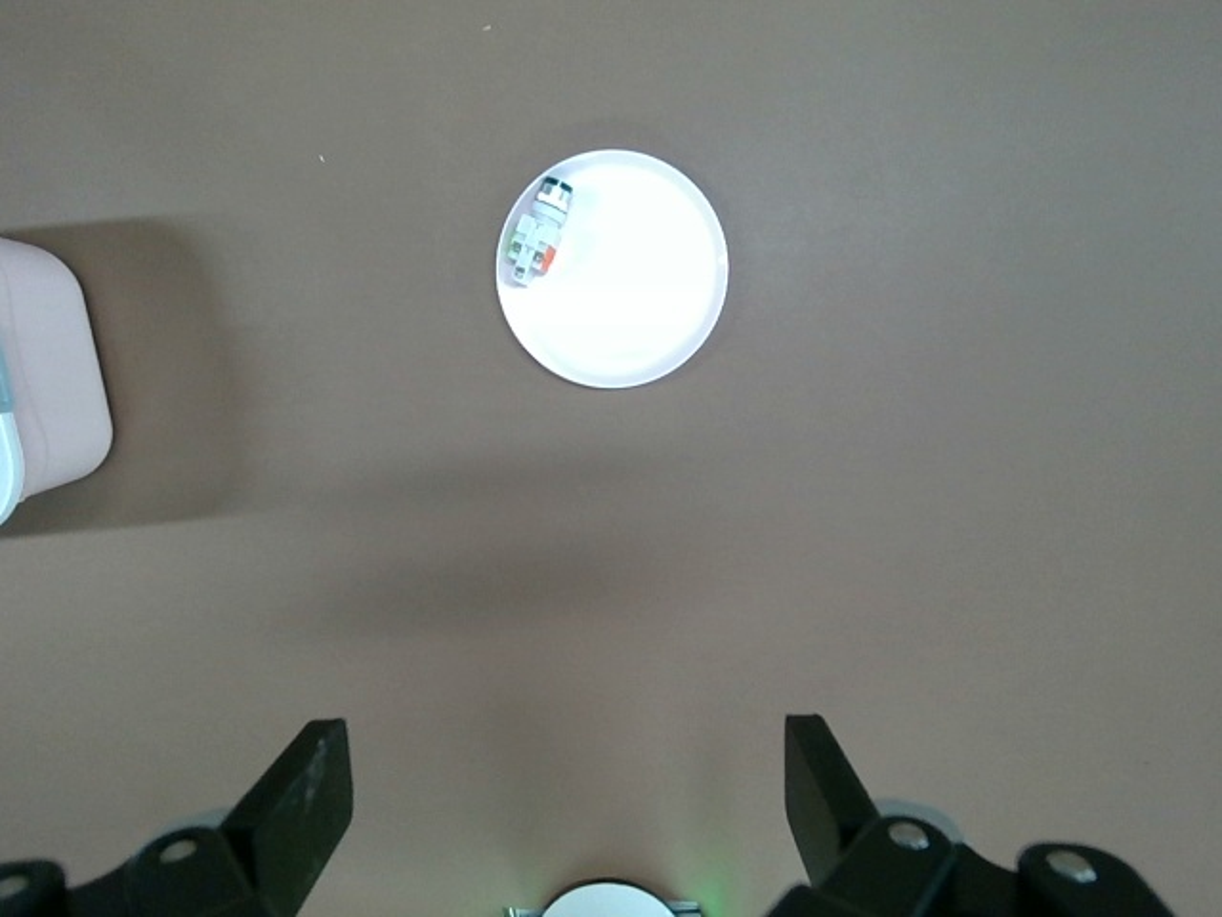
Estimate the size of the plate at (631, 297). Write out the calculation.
True size ≈ 18.3 cm
Edge pixels: (612, 151), (612, 386)
Apparent size = 386 − 151 = 235 px
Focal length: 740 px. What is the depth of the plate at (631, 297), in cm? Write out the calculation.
Distance from the camera = focal length × true size / apparent size = 740 × 18.3 / 235 = 57.6 cm
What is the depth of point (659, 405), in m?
0.62
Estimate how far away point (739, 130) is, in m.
0.58
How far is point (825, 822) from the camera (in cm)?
11.7
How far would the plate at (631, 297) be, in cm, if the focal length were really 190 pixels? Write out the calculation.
Distance from the camera = focal length × true size / apparent size = 190 × 18.3 / 235 = 14.8 cm
